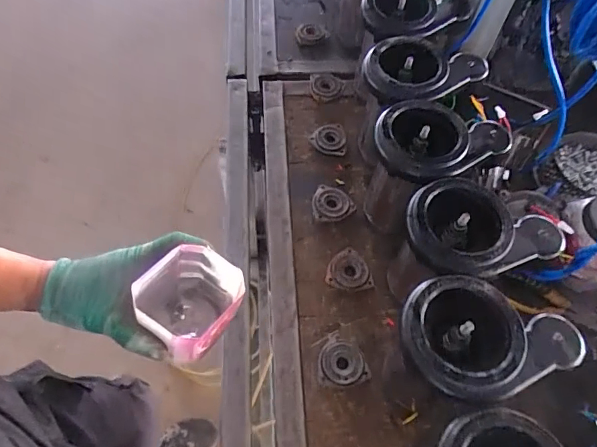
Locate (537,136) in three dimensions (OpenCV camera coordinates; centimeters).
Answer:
(37.8, -13.7, 70.7)

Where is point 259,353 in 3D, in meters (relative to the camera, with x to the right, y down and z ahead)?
(-0.103, 0.343, 1.179)

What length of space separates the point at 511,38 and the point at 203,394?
110.4cm

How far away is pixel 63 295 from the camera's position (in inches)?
15.63

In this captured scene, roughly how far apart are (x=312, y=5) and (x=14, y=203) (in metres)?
1.454

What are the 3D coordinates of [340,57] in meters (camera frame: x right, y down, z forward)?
(0.078, -0.309, 0.836)

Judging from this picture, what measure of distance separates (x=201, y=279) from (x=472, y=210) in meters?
0.326

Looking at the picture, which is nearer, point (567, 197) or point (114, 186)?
point (567, 197)

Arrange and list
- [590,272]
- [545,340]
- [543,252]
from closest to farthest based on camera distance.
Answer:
[545,340] < [543,252] < [590,272]

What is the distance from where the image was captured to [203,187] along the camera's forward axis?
165.3 cm

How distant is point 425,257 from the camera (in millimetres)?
494

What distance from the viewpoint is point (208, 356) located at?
1.208m

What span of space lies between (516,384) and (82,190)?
5.580 feet

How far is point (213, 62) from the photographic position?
118.9 cm

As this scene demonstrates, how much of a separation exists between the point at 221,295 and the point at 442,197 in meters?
0.272

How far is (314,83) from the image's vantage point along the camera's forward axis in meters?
0.833

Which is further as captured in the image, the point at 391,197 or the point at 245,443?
the point at 391,197

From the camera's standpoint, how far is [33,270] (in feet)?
1.321

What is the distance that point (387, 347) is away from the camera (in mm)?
586

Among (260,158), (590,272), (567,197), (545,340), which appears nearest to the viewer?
(545,340)

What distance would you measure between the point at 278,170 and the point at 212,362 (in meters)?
0.695

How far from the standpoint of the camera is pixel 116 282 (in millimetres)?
403

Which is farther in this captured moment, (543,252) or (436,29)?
(436,29)
